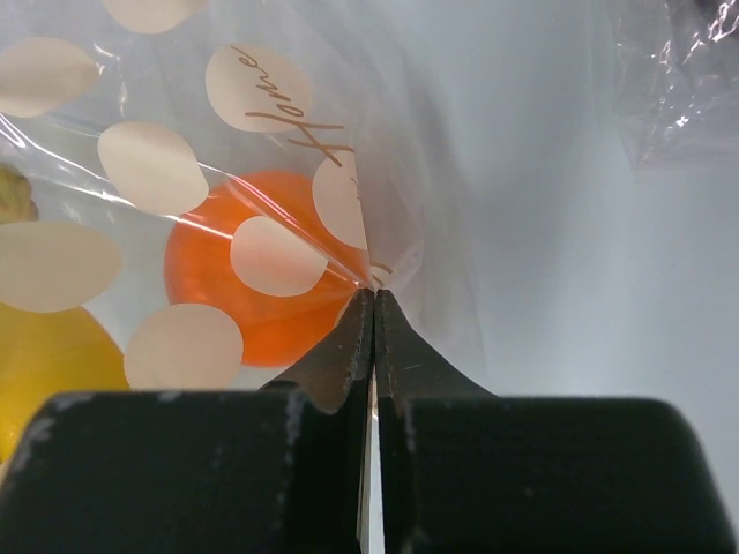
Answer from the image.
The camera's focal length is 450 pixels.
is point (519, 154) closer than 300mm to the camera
yes

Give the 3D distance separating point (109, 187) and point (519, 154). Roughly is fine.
162mm

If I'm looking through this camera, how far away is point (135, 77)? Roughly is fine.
177mm

